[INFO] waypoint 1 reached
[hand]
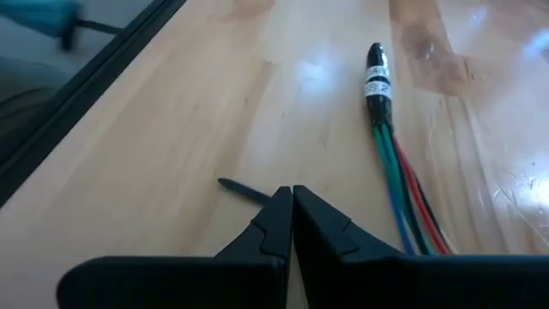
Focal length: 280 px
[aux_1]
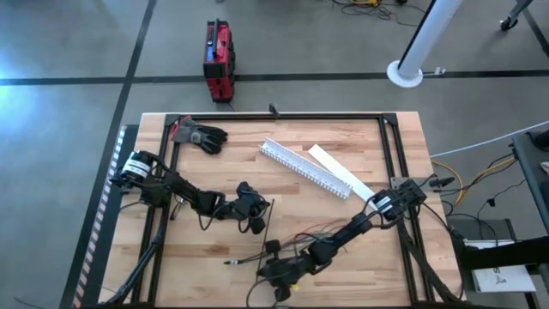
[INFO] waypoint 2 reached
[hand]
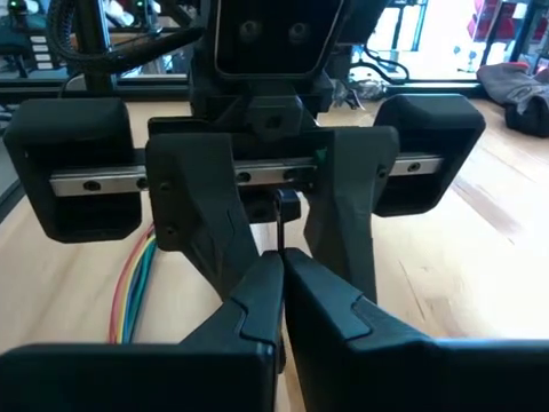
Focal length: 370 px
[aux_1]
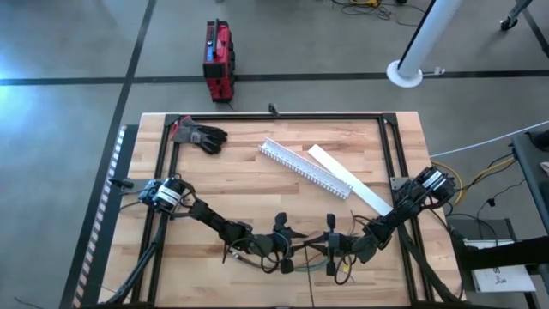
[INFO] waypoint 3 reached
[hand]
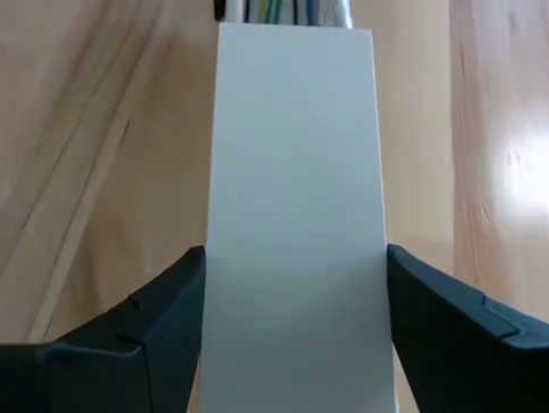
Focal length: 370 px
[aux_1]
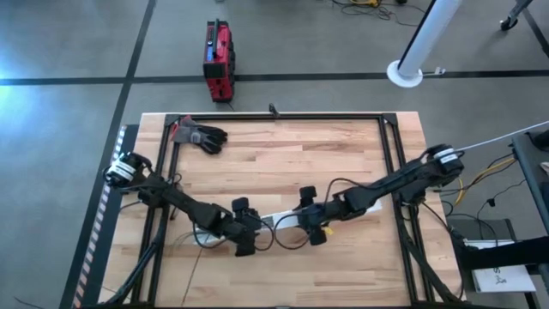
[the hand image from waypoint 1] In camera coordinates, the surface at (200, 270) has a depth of 3 centimeters.
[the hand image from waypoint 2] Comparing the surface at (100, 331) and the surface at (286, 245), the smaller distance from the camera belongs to the surface at (100, 331).
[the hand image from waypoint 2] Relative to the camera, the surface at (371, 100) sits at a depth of 54 centimeters.
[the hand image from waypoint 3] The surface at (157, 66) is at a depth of 19 centimeters.
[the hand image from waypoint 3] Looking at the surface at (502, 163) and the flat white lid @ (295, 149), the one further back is the surface at (502, 163).
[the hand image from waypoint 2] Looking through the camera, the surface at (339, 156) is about 15 centimeters away.
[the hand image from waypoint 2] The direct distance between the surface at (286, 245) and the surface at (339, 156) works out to 13 centimeters.
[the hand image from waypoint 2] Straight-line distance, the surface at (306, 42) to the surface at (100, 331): 17 centimeters.
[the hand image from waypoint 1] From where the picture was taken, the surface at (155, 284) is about 3 centimeters away.
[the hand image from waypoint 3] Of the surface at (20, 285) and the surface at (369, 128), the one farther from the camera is the surface at (20, 285).
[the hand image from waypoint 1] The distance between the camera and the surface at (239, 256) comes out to 6 centimeters.
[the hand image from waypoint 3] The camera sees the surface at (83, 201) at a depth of 16 centimeters.
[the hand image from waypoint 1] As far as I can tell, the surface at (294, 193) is 10 centimeters from the camera.
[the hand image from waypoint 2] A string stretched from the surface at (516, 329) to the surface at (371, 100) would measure 40 centimeters.
